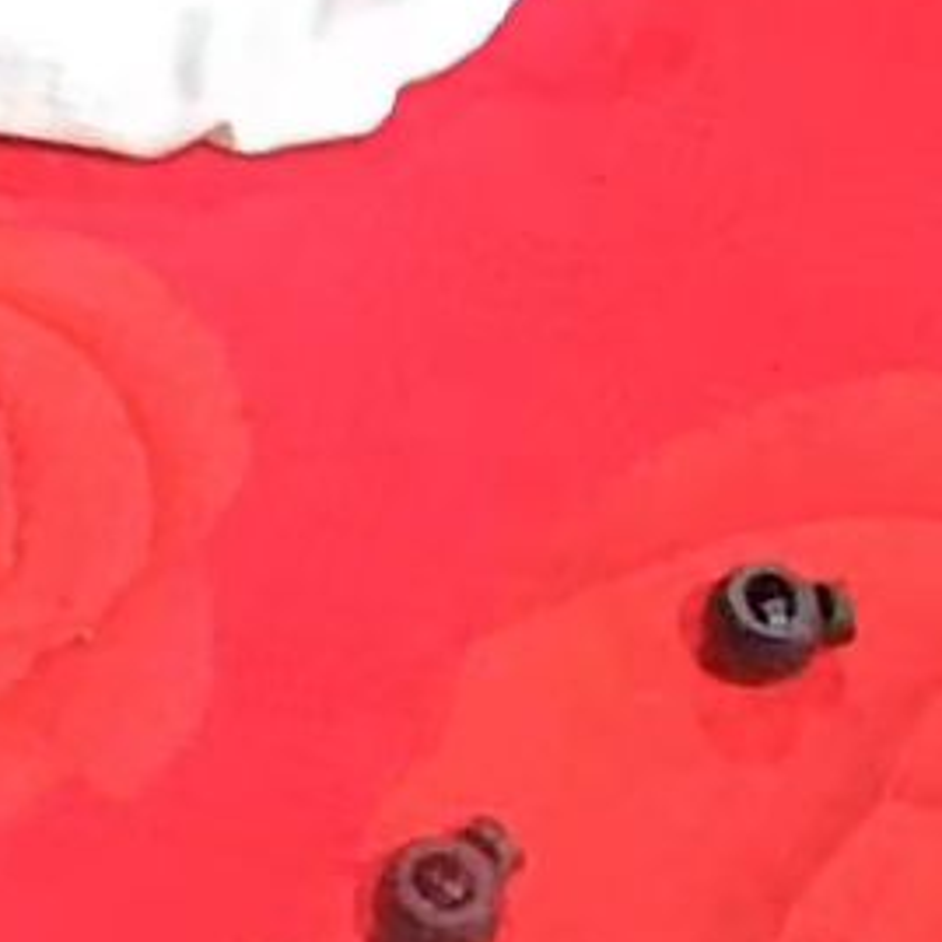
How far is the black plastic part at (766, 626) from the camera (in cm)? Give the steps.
Opposite edges: (697, 626), (856, 626)
Physical size ≈ 2.1 cm
Size in pixels = 856 - 697 = 159 px
Focal length ≈ 2150 px
Depth = focal length * physical size / size in pixels = 2150 * 2.1 / 159 = 28.4 cm
